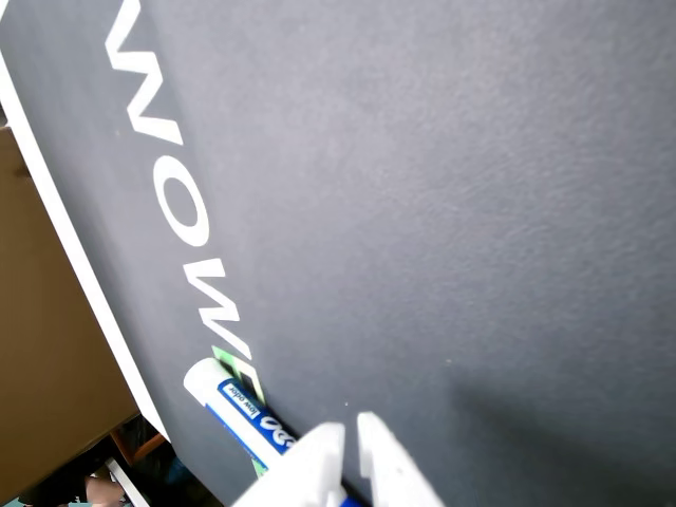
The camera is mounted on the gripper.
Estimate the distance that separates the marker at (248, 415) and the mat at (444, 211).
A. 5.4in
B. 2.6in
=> A. 5.4in
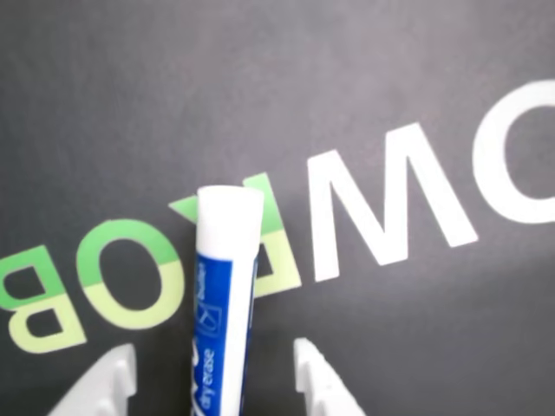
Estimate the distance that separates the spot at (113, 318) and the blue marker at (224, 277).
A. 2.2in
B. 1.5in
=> A. 2.2in
